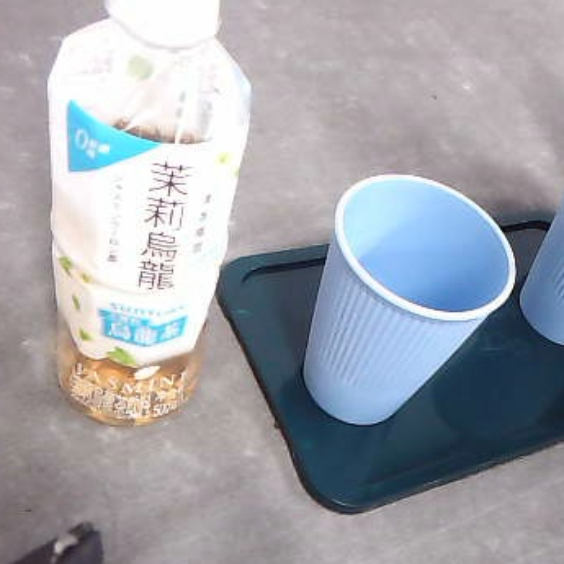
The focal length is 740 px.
Q: Which vertical edge of the picture, left or right, is nearest to the tray at <514, 393>?
A. right
B. left
A: A. right
Q: If the tray at <514, 393> were pushed to the right in the image, would it end up nearer the photo's centre?
A. no
B. yes
A: A. no
